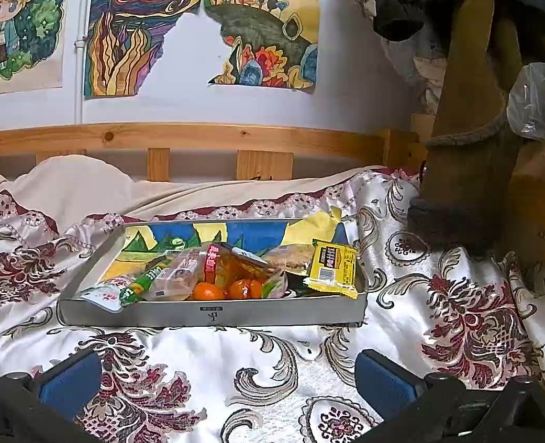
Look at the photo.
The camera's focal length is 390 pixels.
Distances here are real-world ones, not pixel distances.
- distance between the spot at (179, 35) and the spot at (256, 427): 0.771 meters.
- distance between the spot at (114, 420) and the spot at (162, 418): 0.040 meters.
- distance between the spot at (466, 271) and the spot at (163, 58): 0.710 meters.
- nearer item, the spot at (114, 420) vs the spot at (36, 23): The spot at (114, 420).
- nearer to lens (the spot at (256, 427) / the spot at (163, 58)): The spot at (256, 427).
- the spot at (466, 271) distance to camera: 0.435 meters.
